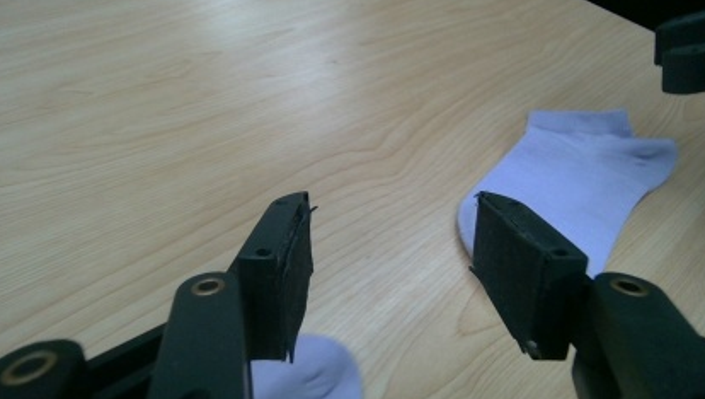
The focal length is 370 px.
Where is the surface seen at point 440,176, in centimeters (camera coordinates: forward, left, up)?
(23.8, -5.6, 1.5)

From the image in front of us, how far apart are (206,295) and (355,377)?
0.118 meters

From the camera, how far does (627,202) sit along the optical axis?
9.09 inches

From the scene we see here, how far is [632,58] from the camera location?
0.336m

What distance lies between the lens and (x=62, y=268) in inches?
7.32

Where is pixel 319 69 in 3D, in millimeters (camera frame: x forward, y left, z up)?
(298, 27, 105)

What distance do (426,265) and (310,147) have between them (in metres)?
0.108

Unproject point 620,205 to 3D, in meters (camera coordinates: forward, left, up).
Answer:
(0.229, -0.168, -0.004)

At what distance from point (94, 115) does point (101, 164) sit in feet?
0.161

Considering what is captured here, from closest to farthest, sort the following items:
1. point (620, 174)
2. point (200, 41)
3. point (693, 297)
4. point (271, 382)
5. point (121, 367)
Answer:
1. point (121, 367)
2. point (271, 382)
3. point (693, 297)
4. point (620, 174)
5. point (200, 41)

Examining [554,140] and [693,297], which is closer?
[693,297]

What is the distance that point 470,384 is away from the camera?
6.50 inches

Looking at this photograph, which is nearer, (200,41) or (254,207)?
(254,207)

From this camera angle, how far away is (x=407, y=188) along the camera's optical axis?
0.230 meters

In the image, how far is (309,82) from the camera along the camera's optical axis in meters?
0.287

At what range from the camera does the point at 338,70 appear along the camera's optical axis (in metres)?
0.298

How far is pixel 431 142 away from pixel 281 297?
20.3cm

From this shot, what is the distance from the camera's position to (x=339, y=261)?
7.78 inches

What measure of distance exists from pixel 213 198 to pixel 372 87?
14.8 centimetres

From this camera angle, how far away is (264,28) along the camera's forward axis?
0.331 m

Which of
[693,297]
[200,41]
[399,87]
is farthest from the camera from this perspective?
[200,41]

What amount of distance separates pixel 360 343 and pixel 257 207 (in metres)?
0.096

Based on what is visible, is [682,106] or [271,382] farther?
[682,106]
